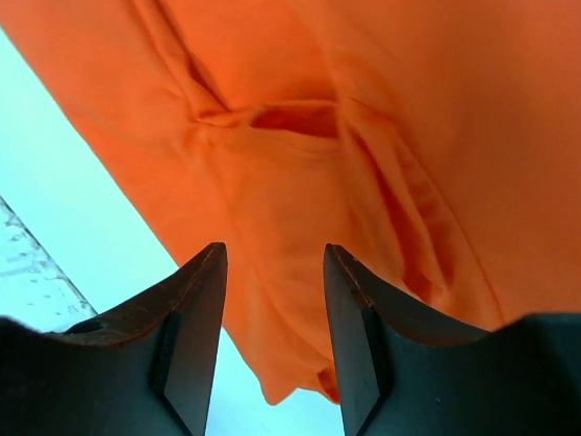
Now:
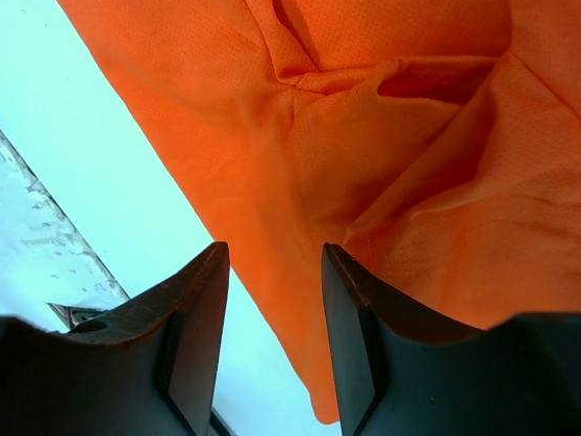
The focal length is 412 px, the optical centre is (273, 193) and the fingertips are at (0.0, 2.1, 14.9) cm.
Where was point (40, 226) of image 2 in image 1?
[16, 257]
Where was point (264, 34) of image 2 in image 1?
[184, 89]
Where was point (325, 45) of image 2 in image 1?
[230, 94]
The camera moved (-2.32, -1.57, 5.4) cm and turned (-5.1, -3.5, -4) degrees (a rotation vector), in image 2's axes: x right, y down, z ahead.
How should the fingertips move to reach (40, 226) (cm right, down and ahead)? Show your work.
Same point in image 1: (16, 257)
Lens distortion: small
With the camera's turn undone = (16, 257) rotated by (5.1, 3.5, 4) degrees = (49, 202)
Parallax in y = 202 - 226 = -24 px
Pixels from centre = 202 - 193 = 9 px
Depth = (focal length · move down - pixels from centre · move ahead) / parallax = (412 · (-1.57) - 9 · 5.4) / (-24) = (-646.84 - 48.6) / (-24) = -695.44 / (-24) = 29.0 cm
Right of the camera ≈ -16.6 cm
Down from the camera ≈ 2.3 cm
From the fingertips = (right, down, depth) - fingertips = (-16.6, 2.3, 29.0) - (0.0, 2.1, 14.9) = (-16.6, 0.2, 14.1) cm
Between the fingers? no
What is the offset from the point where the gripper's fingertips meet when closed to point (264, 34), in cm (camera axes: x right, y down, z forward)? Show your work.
Same point in image 1: (184, 89)
Lens distortion: small
With the camera's turn undone = (184, 89) rotated by (5.1, 3.5, 4) degrees = (217, 45)
Parallax in x = 217 - 264 = -47 px
Pixels from centre = 217 - 273 = -56 px
Depth = (focal length · move right - pixels from centre · move ahead) / parallax = (412 · (-2.32) - (-56) · 5.4) / (-47) = (-955.84 - (-302.4)) / (-47) = -653.44 / (-47) = 13.9 cm
Right of the camera = (x - centre x) · depth / focal length = (264 - 273) · 13.9 / 412 = -0.3 cm
Down from the camera = (y - centre y) · depth / focal length = (34 - 193) · 13.9 / 412 = -5.4 cm
From the fingertips = (right, down, depth) - fingertips = (-0.3, -5.4, 13.9) - (0.0, 2.1, 14.9) = (-0.3, -7.5, -1.0) cm
Between the fingers? no
